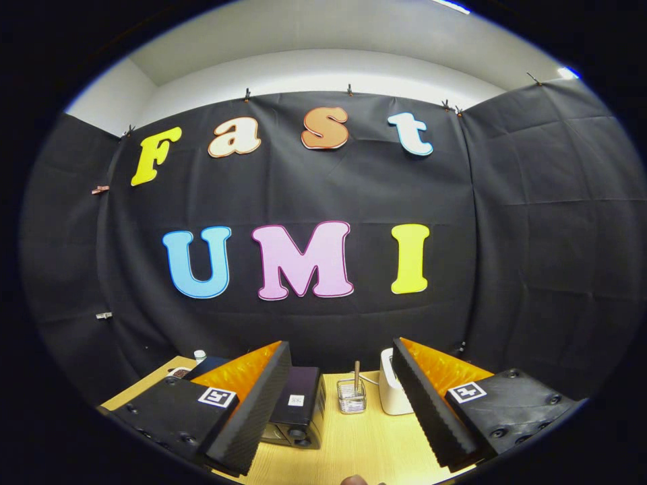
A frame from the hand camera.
Q: Estimate depth: pixel <373, 280>.
A: around 78.5 cm
Q: Estimate the distance between the camera and the dark toaster oven at pixel <294, 412>.
A: around 26.6 cm
Q: If you measured from the camera, how much farther would pixel <412, 232> be than the white appliance at pixel <391, 391>?
A: around 44.4 cm
Q: I'd like to know the distance between the white appliance at pixel <391, 391> and the dark toaster oven at pixel <294, 412>.
A: around 21.6 cm
Q: camera to pixel <293, 246> distance pls
A: around 76.6 cm
Q: Between pixel <309, 199> and pixel <398, 402>, what's closest to the camera?
A: pixel <398, 402>
